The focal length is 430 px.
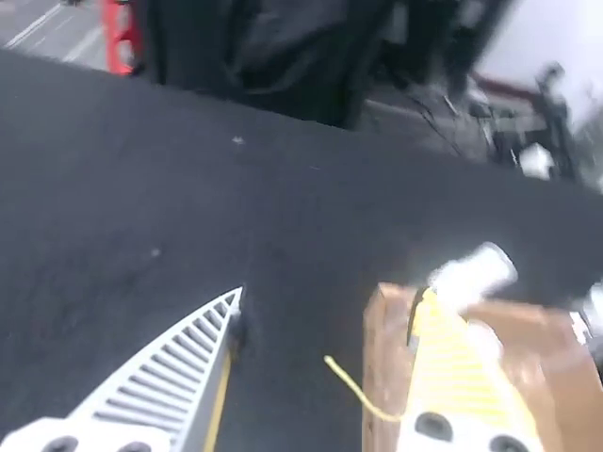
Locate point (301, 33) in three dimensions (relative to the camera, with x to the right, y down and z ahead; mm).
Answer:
(15, -250, 573)

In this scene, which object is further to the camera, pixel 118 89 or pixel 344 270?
pixel 118 89

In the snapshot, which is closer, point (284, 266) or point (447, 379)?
point (447, 379)

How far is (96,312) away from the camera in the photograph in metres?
0.338

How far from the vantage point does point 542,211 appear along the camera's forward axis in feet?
1.406

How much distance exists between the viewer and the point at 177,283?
0.355 metres

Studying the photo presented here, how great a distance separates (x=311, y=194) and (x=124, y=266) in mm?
181

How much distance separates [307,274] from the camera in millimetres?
368

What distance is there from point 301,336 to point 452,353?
0.819 feet

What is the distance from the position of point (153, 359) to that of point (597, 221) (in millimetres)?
474

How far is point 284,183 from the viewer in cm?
42.3

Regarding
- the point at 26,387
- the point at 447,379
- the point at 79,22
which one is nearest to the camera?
the point at 447,379

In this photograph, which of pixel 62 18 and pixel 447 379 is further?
pixel 62 18

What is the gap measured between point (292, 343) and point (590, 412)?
0.225 m

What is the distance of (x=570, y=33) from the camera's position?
1.425 m

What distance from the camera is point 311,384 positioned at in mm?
318

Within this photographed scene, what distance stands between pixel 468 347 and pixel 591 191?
44.9 centimetres

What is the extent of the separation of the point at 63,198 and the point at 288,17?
36.3 cm

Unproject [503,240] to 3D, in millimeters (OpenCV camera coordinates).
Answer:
(201, 19, 405)

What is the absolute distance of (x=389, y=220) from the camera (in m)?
0.406

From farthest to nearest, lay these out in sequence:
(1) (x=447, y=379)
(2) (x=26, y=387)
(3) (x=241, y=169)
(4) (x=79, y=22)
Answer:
(4) (x=79, y=22)
(3) (x=241, y=169)
(2) (x=26, y=387)
(1) (x=447, y=379)

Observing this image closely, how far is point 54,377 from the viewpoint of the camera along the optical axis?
0.309 meters

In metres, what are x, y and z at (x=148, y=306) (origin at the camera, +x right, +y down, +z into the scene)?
(-0.113, 0.069, 0.343)
